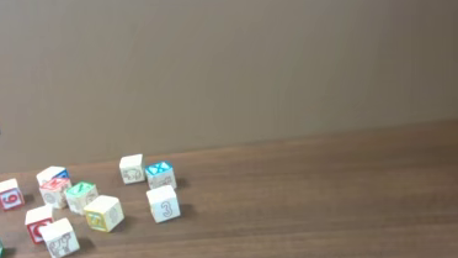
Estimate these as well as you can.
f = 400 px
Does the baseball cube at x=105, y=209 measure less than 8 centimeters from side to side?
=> Yes
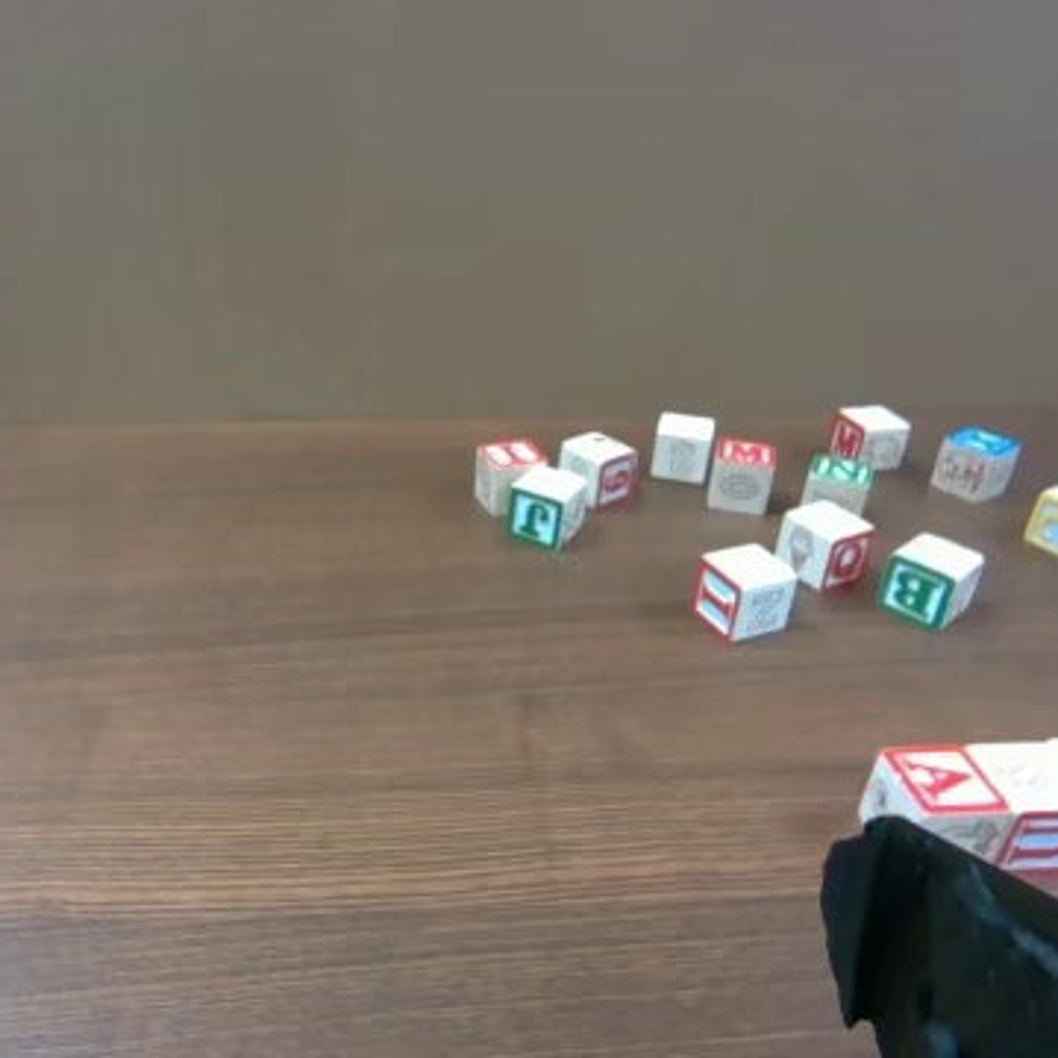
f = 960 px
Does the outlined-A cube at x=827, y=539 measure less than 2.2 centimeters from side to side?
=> No
